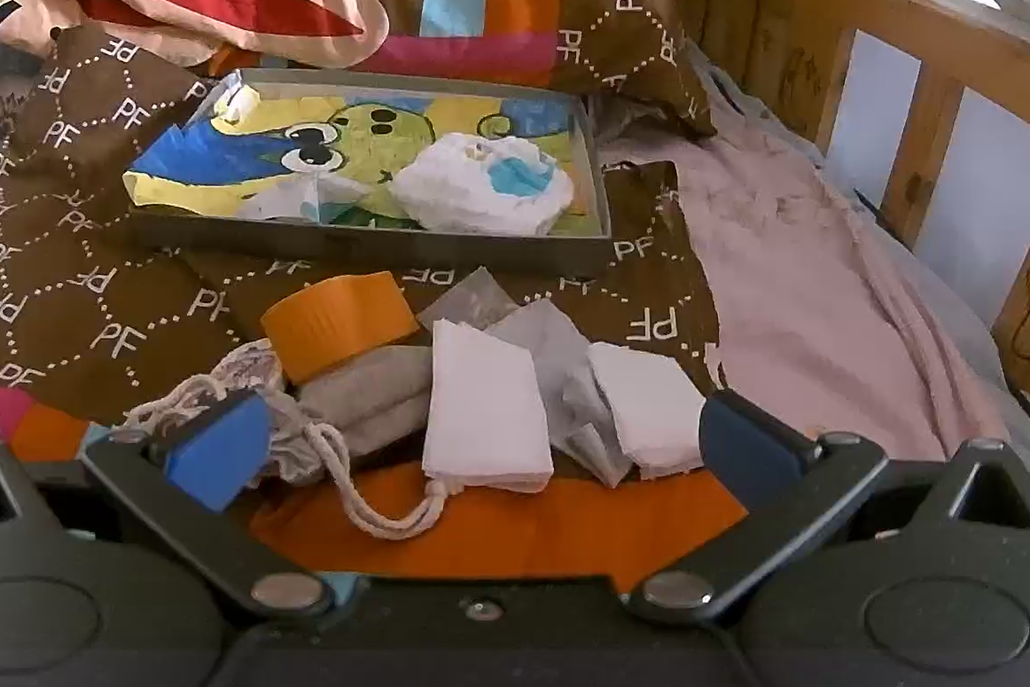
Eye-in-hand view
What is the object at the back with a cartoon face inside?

A shallow rectangular tray

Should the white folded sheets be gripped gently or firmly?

Gently

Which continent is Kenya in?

Kenya is in Africa.

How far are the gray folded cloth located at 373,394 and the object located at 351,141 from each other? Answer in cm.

35.0

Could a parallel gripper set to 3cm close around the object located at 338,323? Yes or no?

No.

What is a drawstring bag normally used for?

Holding and carrying small items

